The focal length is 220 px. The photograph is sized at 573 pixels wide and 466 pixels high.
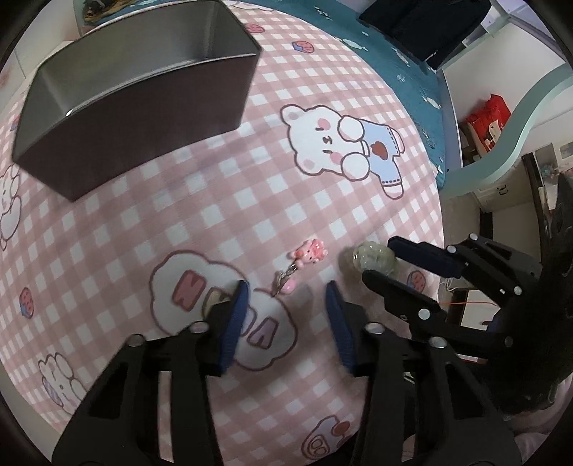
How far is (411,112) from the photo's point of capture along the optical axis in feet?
2.232

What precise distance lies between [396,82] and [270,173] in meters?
0.967

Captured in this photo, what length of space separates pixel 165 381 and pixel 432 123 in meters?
1.101

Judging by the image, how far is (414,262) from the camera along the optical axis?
138mm

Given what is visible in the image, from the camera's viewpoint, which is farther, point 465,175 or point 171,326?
point 465,175

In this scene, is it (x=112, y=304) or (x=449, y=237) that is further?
(x=449, y=237)

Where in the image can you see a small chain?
(304, 258)

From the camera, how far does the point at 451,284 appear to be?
3.996ft

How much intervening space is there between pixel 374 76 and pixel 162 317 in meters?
0.331

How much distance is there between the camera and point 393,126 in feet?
0.666

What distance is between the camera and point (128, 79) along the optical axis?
0.116 meters

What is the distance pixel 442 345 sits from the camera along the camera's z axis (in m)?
0.061

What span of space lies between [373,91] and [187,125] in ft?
0.697

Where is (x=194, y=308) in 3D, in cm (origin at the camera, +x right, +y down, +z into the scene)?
(-5.4, 4.5, 11.6)

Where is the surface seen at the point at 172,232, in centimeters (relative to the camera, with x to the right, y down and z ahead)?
(-6.8, 0.1, 11.9)

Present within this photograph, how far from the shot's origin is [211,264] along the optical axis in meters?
0.124

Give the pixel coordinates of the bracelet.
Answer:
(372, 258)

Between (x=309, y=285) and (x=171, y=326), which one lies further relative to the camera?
(x=309, y=285)

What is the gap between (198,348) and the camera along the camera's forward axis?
0.218 feet

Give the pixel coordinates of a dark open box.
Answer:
(140, 100)
